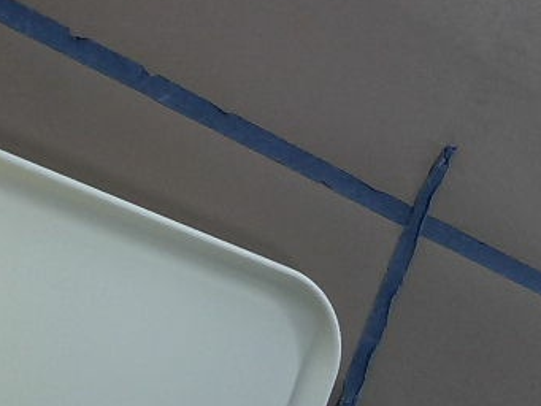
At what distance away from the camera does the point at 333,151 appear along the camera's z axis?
12.43 inches

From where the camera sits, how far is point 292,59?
1.012 ft

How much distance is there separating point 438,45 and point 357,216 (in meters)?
0.088

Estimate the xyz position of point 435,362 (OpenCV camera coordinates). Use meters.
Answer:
(0.074, 0.072, 0.335)

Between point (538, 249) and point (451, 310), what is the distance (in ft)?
0.183

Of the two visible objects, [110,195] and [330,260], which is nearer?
[110,195]

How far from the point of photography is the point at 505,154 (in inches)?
13.66

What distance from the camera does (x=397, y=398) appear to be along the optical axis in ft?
1.078

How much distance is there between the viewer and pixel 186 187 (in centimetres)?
29.3

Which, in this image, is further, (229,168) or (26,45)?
(229,168)

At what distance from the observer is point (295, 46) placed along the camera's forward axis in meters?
0.309

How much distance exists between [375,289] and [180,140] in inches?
4.23

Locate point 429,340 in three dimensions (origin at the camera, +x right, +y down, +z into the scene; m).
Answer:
(0.071, 0.061, 0.334)

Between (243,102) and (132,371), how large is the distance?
0.115 m

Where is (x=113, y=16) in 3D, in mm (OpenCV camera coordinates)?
(-61, -72, 282)

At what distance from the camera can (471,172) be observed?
34.0 centimetres

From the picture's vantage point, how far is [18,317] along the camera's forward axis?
0.271 m

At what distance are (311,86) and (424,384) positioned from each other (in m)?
0.142

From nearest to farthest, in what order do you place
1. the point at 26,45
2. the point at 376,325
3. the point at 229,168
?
1. the point at 26,45
2. the point at 229,168
3. the point at 376,325

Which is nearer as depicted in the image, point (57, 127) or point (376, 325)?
point (57, 127)

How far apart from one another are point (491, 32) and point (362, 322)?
148mm

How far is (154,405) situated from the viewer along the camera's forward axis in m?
0.288

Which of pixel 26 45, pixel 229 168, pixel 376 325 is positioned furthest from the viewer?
pixel 376 325
